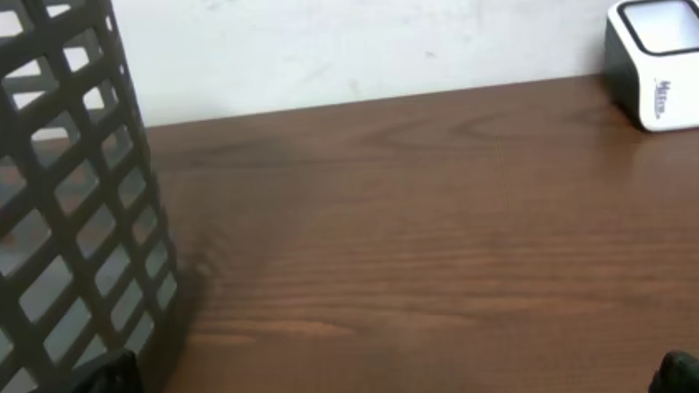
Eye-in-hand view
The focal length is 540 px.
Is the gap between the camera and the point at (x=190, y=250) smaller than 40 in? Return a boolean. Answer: true
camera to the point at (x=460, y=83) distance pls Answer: 23.6 in
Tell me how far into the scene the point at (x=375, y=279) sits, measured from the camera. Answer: 14.3 in
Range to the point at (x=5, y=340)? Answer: 8.0 in
